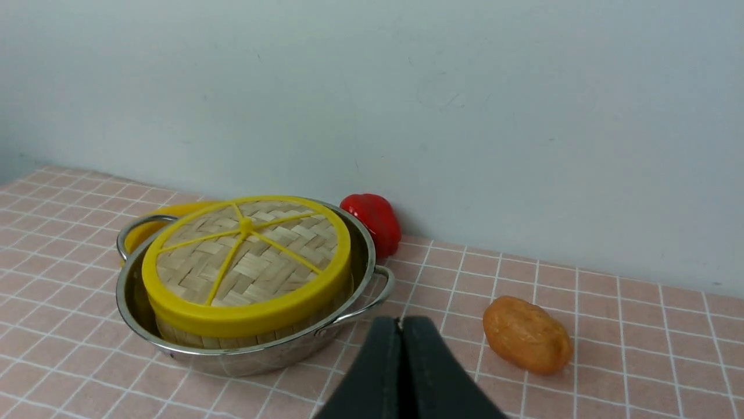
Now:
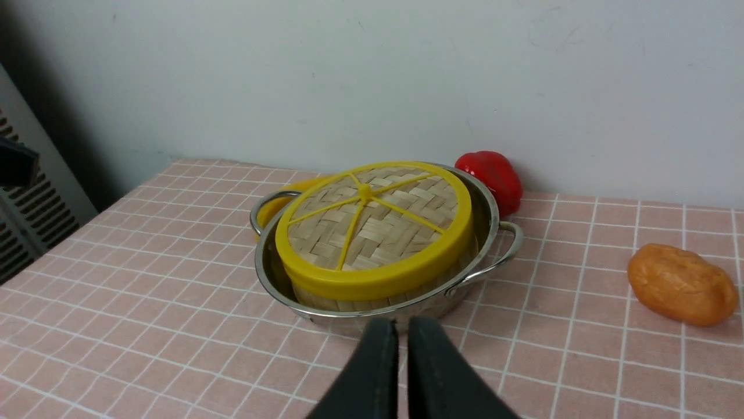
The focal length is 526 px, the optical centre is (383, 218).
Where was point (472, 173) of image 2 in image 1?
[355, 214]
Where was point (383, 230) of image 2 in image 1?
[260, 266]
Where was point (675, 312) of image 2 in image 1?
[520, 361]
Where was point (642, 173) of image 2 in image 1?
[505, 229]
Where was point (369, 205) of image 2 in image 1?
[249, 239]
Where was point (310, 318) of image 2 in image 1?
[170, 353]
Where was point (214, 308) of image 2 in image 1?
[64, 335]
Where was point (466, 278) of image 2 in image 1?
[337, 319]
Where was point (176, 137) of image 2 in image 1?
[43, 142]
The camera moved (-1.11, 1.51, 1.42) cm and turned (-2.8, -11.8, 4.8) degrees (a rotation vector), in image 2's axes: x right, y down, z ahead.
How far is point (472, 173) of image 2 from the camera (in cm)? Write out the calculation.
In image 1: (355, 214)
Lens distortion: small
With the camera's turn undone = (355, 214) rotated by (2.8, 11.8, -4.8) degrees = (463, 186)
Shift in y = 186 - 173 = 13 px
Pixels from centre = 186 - 218 = -32 px
Depth = (focal length * move down - pixels from centre * move ahead) / shift = (526 * 1.51 - (-32) * 1.42) / 13 = (794.26 - (-45.44)) / 13 = 839.7 / 13 = 64.6 cm
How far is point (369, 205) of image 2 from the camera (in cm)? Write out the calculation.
In image 1: (249, 239)
Lens distortion: small
With the camera's turn undone = (249, 239) rotated by (2.8, 11.8, -4.8) degrees = (361, 219)
Shift in y = 219 - 205 = 14 px
Pixels from centre = 219 - 218 = 1 px
Depth = (focal length * move down - pixels from centre * move ahead) / shift = (526 * 1.51 - 1 * 1.42) / 14 = (794.26 - 1.42) / 14 = 792.84 / 14 = 56.6 cm
